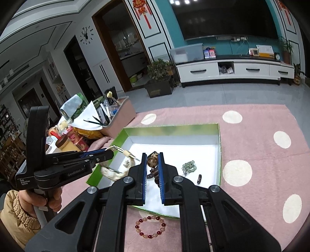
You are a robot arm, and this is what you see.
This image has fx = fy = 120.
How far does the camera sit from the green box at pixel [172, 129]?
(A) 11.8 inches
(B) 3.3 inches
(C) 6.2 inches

(A) 11.8 inches

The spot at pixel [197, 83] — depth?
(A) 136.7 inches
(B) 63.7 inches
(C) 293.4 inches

(B) 63.7 inches

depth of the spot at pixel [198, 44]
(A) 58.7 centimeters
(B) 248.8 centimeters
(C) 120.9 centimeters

(C) 120.9 centimeters

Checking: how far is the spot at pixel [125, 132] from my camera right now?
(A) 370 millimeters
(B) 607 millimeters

(A) 370 millimeters

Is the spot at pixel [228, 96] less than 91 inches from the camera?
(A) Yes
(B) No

(A) Yes

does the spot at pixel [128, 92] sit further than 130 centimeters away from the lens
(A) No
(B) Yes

(B) Yes

